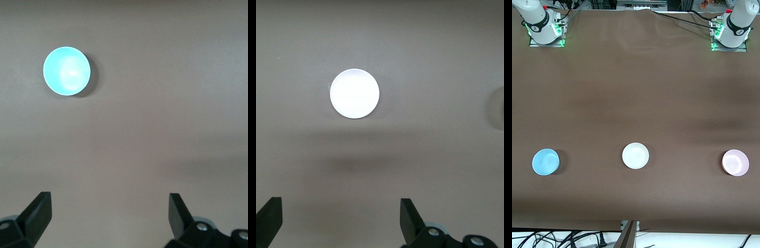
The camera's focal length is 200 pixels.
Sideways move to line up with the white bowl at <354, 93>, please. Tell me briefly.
That's 0.9 cm to the right.
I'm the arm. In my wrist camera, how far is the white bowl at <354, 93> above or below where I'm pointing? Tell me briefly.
You need 11.5 cm up.
